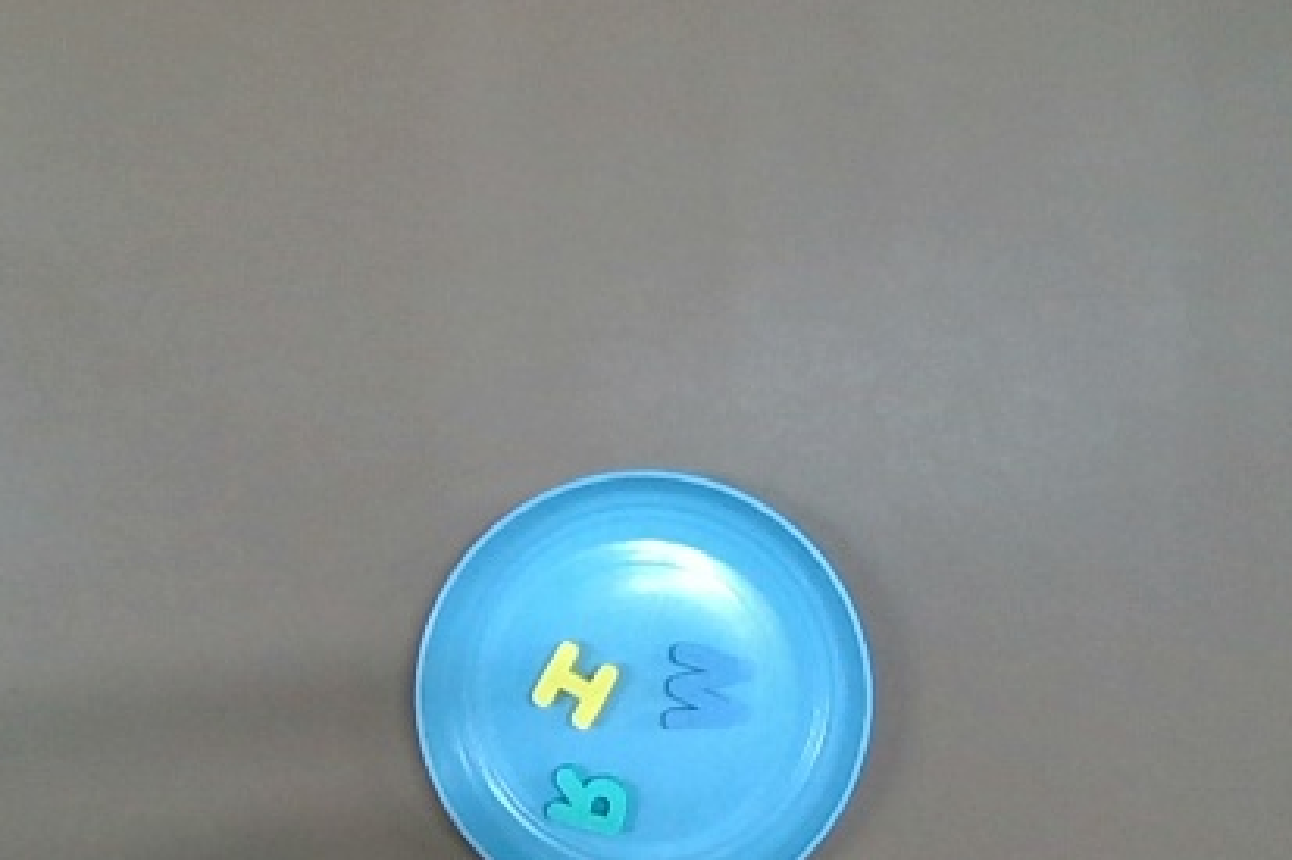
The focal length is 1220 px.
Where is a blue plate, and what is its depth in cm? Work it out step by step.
Pixel: (642, 664)
Edges: (417, 697), (871, 697)
Apparent size = 871 - 417 = 454 px
True size ≈ 19.7 cm
Depth = focal length · true size / apparent size = 1220 · 19.7 / 454 = 52.9 cm
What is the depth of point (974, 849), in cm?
54.4
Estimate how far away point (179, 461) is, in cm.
55.2
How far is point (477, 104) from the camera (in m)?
0.541
